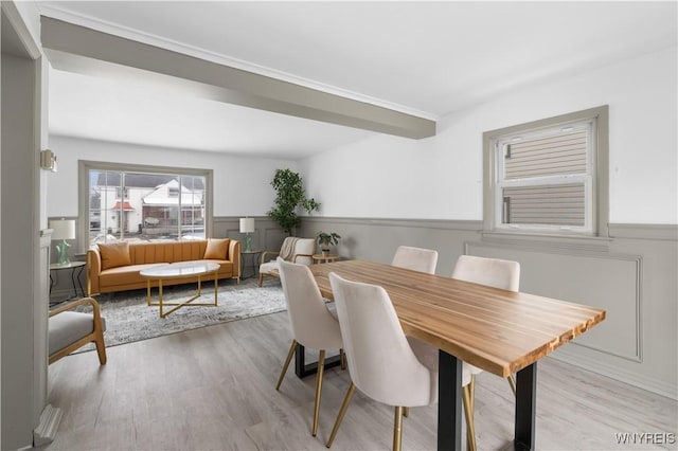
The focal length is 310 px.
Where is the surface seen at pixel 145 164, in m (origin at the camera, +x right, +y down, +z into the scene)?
(-3.29, -1.04, 5.32)

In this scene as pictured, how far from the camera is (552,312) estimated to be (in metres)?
1.43

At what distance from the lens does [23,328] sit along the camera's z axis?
60.4 inches

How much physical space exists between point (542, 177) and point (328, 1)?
93.7 inches

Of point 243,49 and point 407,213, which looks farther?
point 407,213

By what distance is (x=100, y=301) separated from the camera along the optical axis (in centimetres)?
431

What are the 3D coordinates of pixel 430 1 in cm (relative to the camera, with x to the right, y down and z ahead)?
(50, -121, 169)

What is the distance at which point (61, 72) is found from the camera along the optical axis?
258 cm

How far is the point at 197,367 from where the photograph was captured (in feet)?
8.11

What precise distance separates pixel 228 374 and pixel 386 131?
9.06 ft

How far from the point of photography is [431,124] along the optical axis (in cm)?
362

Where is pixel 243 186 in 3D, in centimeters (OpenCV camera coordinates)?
(-191, -77, 622)

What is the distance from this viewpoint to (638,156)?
2.26 m

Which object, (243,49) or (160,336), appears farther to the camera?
(160,336)

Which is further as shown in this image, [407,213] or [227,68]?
[407,213]

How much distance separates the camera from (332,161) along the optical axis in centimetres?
564

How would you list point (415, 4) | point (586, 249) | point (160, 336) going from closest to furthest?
point (415, 4) < point (586, 249) < point (160, 336)

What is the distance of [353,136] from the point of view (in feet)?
15.4

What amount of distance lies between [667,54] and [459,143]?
1.62m

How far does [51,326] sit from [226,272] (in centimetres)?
308

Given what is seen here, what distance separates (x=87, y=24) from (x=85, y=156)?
154 inches

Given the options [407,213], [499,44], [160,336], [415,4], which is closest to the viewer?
[415,4]

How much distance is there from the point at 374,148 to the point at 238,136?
2.02 m
